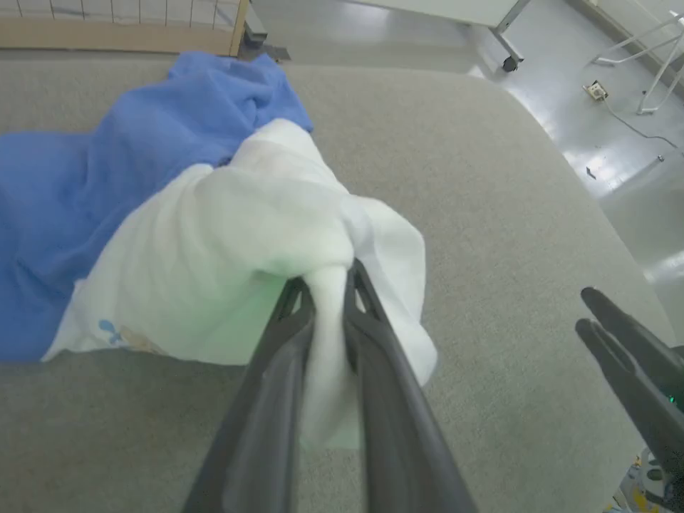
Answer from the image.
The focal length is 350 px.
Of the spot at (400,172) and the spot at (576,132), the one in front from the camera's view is the spot at (400,172).
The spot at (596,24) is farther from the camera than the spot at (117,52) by 185.0 cm.
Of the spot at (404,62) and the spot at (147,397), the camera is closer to the spot at (147,397).
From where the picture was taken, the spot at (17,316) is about 15.6 cm away.
